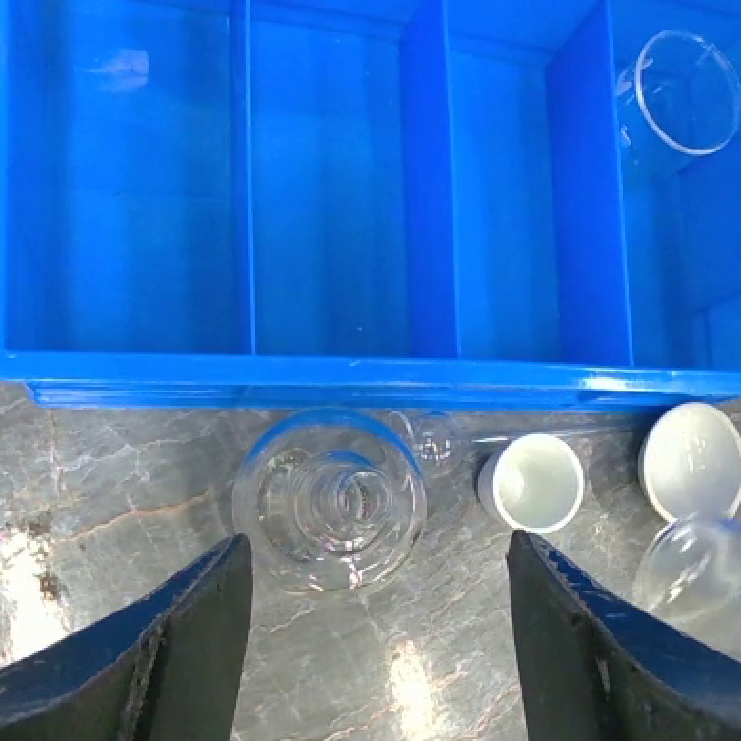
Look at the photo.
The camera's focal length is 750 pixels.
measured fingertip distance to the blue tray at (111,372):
13.3 cm
